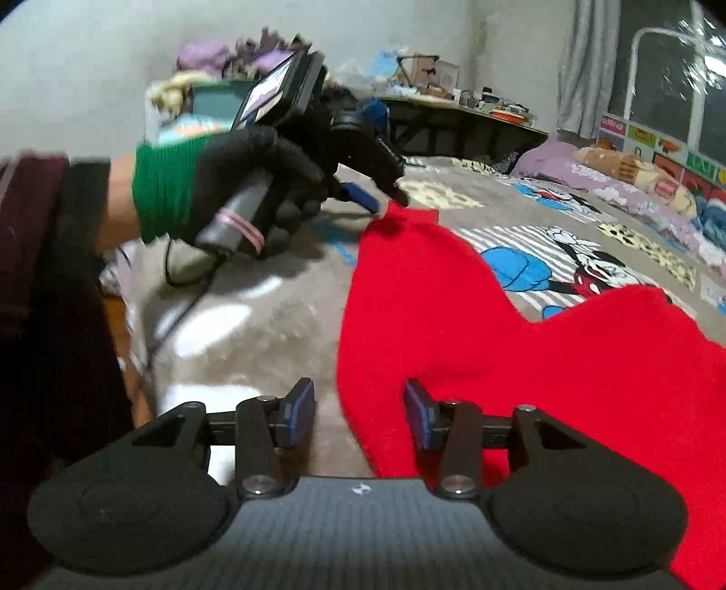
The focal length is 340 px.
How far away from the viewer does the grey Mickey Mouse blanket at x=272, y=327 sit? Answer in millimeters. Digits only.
203
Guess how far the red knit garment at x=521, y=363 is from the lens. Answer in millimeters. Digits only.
180
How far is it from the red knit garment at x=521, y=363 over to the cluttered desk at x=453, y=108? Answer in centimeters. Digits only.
127.8
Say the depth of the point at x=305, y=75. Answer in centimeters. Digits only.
19.7
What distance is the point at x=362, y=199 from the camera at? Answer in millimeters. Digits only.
338
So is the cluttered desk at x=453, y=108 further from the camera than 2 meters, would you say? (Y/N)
N
